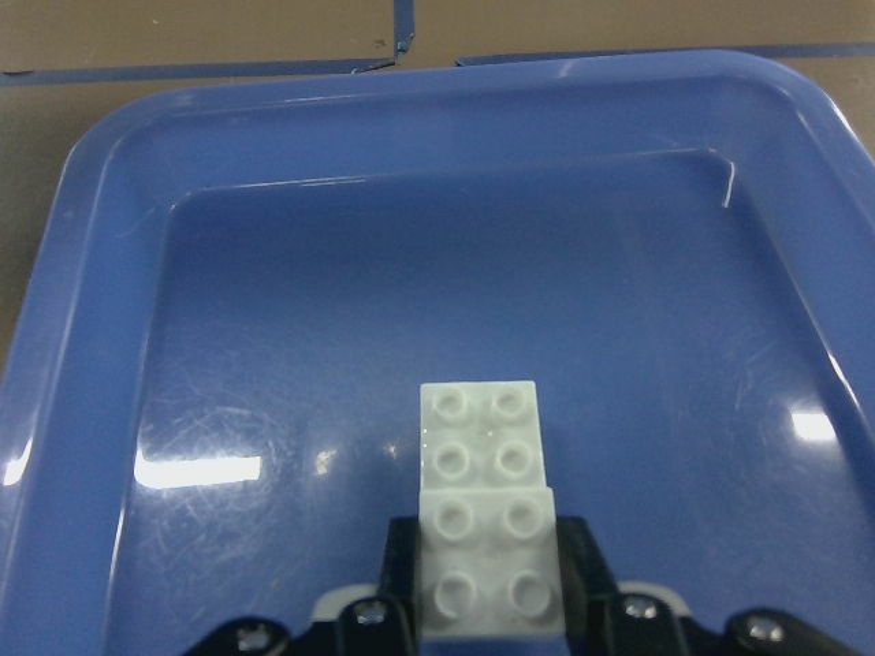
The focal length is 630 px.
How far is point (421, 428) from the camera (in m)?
0.165
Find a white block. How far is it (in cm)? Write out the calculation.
Position in the image: (488, 526)
Opposite edges: (418, 513), (553, 509)
Apparent span = √((553 - 418)² + (513 - 509)²) = 135 px
Physical span ≈ 3.1 cm
Distance from the camera = focal length · physical span / apparent span = 630 · 3.1 / 135 = 14.5 cm
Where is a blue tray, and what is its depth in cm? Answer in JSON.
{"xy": [82, 274], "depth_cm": 18.9}
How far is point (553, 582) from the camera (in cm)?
13.8
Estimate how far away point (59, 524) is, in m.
0.159
